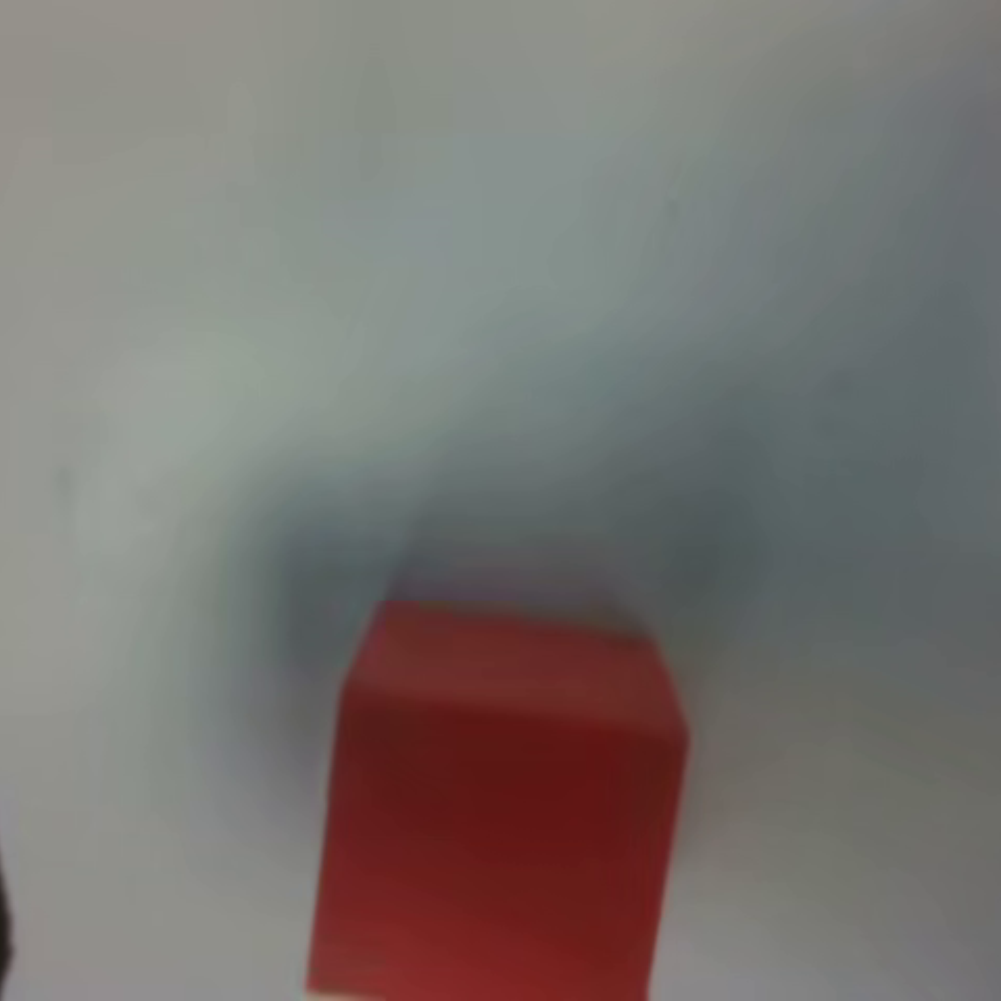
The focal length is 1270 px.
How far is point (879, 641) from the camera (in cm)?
18.2
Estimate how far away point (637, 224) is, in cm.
17.7
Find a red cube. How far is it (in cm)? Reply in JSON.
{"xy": [499, 803], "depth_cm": 14.5}
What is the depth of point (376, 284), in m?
0.179
